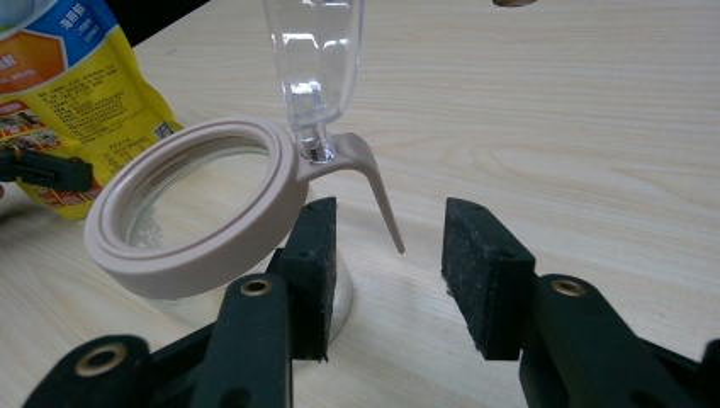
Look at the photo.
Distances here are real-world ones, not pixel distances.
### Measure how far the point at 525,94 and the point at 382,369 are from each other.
227 millimetres

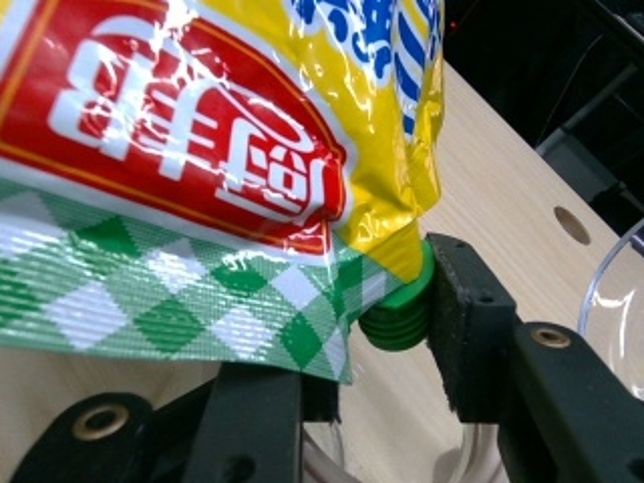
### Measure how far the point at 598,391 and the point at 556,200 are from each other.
452 millimetres

